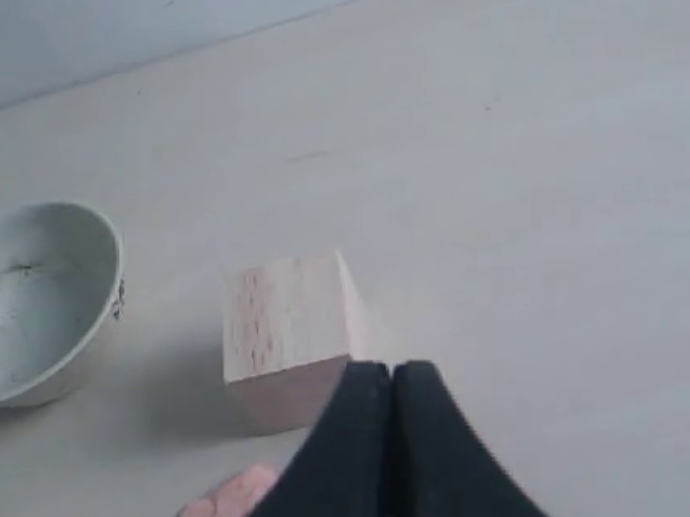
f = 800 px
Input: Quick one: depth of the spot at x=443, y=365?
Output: Close to 425 mm.
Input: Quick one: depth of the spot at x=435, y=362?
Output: Close to 428 mm.
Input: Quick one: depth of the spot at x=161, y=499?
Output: Close to 426 mm.
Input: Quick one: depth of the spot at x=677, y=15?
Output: Close to 518 mm.
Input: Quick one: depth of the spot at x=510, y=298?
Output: Close to 436 mm.
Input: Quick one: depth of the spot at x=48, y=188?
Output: Close to 579 mm.
